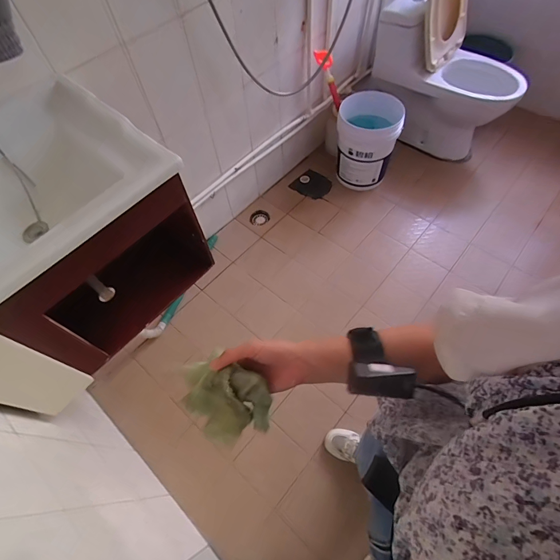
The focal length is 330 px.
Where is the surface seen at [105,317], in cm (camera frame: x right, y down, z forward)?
(-59.8, 12.8, 114.5)

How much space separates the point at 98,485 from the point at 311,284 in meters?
1.097

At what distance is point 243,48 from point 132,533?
1.441 meters

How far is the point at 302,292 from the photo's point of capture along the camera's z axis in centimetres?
157.4

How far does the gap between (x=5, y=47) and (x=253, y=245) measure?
1162mm

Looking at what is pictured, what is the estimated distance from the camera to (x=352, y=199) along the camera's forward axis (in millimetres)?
1897

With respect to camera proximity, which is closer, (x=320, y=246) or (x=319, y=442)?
(x=319, y=442)

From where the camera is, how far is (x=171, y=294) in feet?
3.900

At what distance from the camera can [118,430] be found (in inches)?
48.15

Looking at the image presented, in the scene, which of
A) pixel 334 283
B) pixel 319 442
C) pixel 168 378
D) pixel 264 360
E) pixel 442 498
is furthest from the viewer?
pixel 334 283

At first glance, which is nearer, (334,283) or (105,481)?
(105,481)

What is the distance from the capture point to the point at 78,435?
0.944 meters

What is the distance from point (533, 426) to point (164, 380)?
1352 millimetres

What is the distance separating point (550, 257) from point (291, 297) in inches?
44.96

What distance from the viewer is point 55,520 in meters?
0.591

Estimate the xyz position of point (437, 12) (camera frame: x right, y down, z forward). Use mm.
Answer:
(645, -1099, 1375)

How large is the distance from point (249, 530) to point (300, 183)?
159.4cm

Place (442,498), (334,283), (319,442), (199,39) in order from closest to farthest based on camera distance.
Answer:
(442,498) → (199,39) → (319,442) → (334,283)

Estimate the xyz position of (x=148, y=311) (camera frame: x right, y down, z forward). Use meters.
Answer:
(-0.470, 0.111, 1.192)

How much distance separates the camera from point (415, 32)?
144.8 centimetres

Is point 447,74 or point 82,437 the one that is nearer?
point 82,437

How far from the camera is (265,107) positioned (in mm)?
1411

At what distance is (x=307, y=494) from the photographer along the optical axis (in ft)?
3.731
